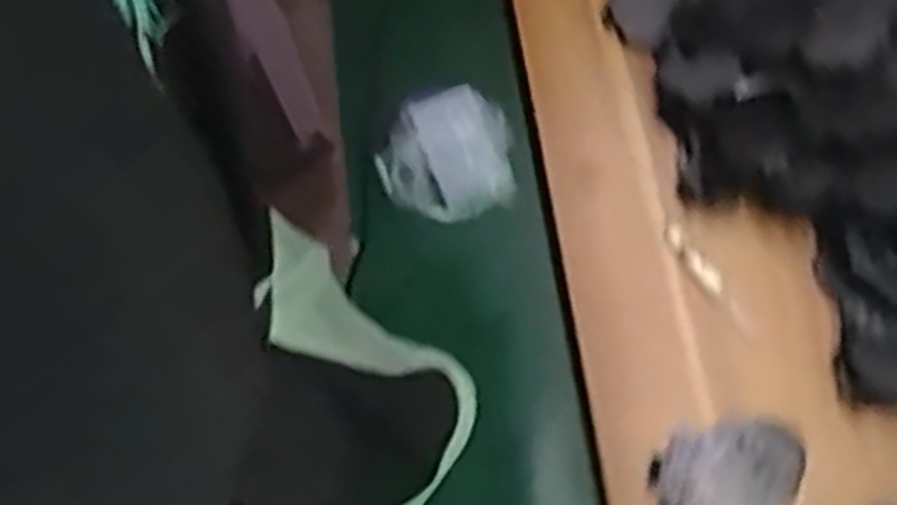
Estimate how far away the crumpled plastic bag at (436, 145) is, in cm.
92.7
